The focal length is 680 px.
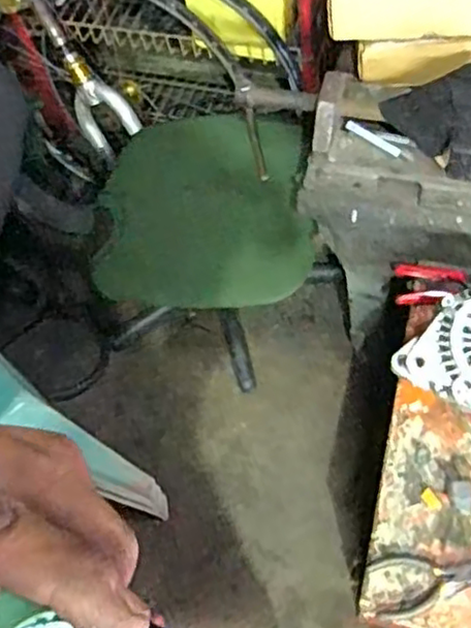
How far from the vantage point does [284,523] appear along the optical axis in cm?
134.3

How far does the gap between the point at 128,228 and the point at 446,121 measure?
2.213 ft

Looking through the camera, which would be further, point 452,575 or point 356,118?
point 356,118

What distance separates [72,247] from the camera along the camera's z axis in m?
1.415

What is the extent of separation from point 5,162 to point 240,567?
2.856ft

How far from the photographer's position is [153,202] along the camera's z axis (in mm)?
1318

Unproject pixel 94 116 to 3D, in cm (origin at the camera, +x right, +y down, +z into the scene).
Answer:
(-28.9, -41.1, 139.4)

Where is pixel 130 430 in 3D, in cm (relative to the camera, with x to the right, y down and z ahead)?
(-21.7, 23.8, 150.3)

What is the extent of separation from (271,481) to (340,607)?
0.860 ft

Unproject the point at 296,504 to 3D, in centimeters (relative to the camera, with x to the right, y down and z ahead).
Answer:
(12.2, 35.9, 135.8)

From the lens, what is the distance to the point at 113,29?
145.7 centimetres

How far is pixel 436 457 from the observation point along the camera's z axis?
836mm

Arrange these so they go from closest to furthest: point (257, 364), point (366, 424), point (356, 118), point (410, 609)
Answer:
point (410, 609) → point (356, 118) → point (366, 424) → point (257, 364)

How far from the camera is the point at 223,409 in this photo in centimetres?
143.7

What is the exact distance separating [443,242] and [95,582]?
81.8 centimetres

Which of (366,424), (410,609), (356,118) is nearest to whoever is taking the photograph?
(410,609)

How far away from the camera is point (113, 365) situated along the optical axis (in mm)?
1534

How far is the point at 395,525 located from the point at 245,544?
1.921ft

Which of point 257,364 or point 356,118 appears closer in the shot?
point 356,118

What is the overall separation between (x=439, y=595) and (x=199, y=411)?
76.6cm

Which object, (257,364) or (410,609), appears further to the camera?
(257,364)

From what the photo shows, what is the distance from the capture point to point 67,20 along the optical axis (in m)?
1.451

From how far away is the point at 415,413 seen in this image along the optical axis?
33.82 inches
